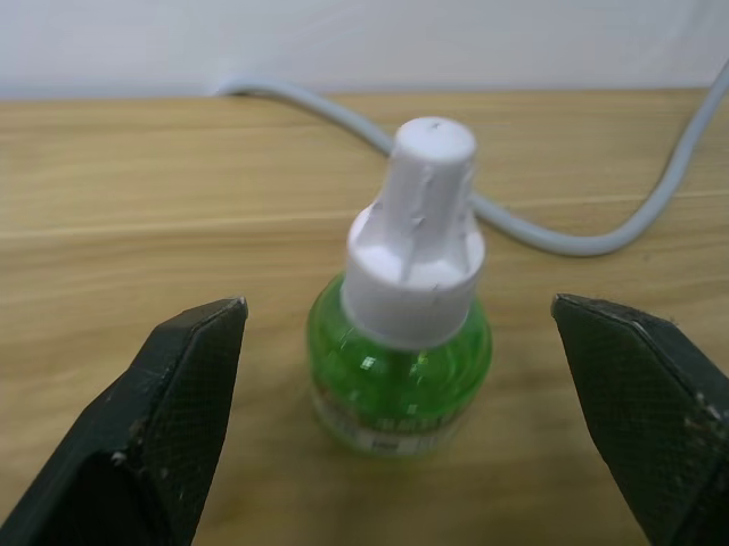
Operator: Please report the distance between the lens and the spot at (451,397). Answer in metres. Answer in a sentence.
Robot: From the viewpoint of this photo, the spot at (451,397) is 0.093 m away.
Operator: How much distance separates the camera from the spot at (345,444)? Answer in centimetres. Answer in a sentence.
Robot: The spot at (345,444) appears at a camera distance of 10.4 cm.
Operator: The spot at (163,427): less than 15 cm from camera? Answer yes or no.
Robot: yes
